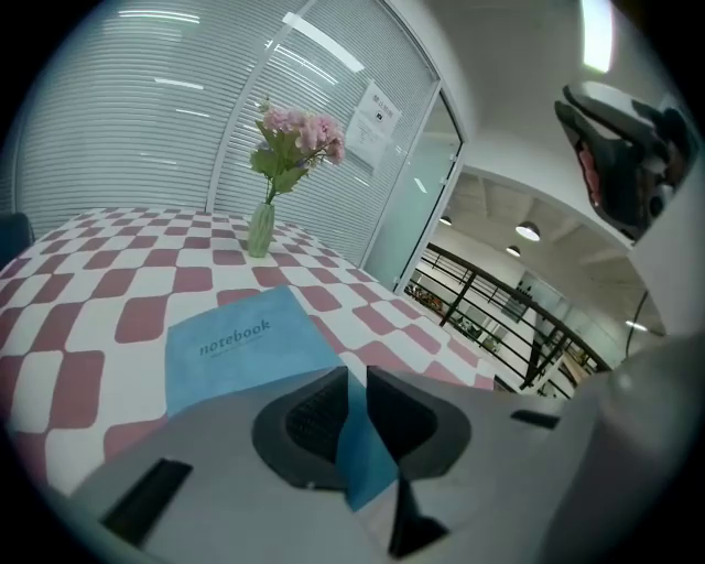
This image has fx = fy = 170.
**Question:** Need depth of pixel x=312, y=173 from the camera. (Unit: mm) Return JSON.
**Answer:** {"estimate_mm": 751}

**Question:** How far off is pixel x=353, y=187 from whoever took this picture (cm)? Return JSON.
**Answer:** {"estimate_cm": 95.1}

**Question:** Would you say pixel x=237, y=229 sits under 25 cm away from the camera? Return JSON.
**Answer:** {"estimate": false}

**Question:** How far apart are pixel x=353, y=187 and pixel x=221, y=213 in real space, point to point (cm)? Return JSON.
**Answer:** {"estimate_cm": 74.1}

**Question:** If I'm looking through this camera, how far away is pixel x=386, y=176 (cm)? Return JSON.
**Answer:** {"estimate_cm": 105.8}

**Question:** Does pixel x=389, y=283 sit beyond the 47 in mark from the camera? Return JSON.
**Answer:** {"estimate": true}

